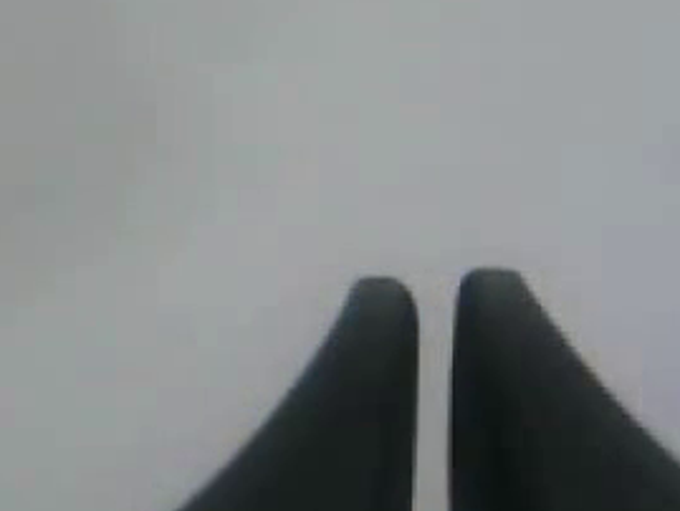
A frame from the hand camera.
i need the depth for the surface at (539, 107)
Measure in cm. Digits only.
69.3

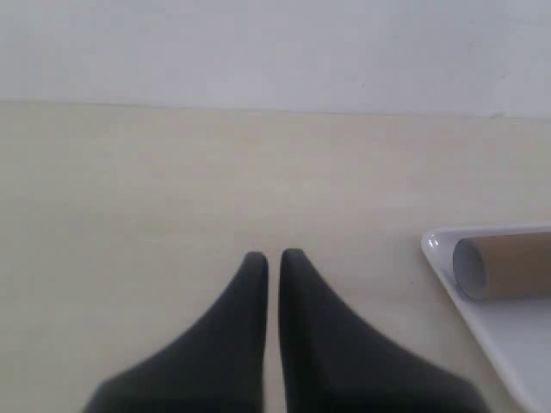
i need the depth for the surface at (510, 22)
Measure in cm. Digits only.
60.1

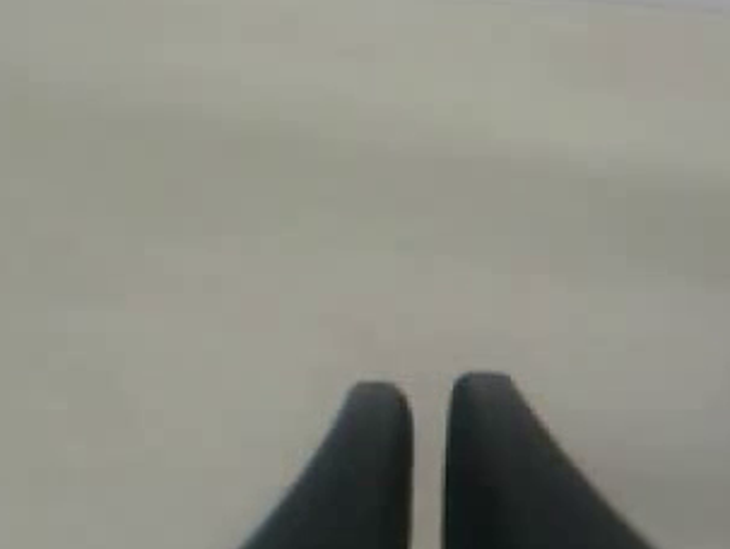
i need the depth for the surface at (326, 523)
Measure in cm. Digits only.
8.8

